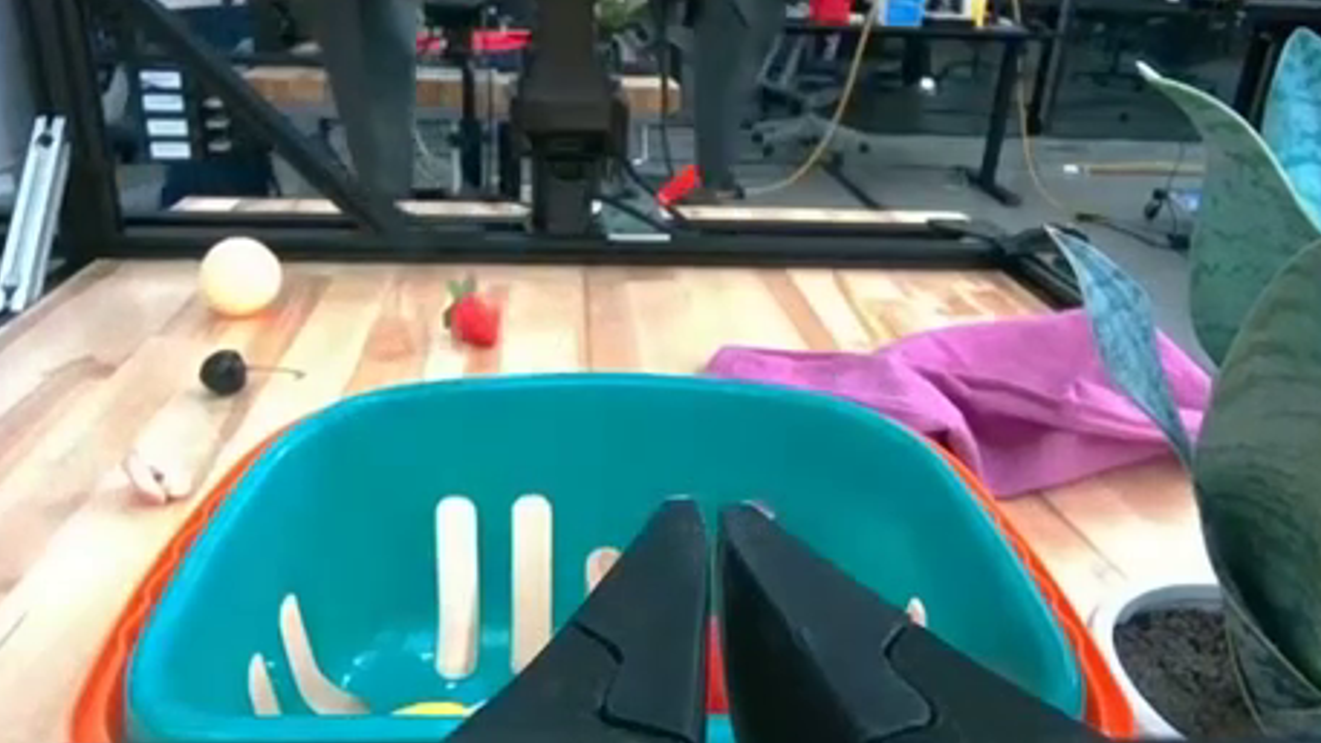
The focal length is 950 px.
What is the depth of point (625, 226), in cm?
78.5
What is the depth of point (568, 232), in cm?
76.2
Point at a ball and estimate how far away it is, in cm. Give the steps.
Location: (238, 273)
Endpoints: (211, 306), (268, 249)
Size in pixels = √((268 - 211)² + (306 - 249)²) = 81 px
Actual size ≈ 5.2 cm
Distance = focal length · actual size / size in pixels = 950 · 5.2 / 81 = 61.0 cm
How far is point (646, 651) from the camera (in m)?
0.071
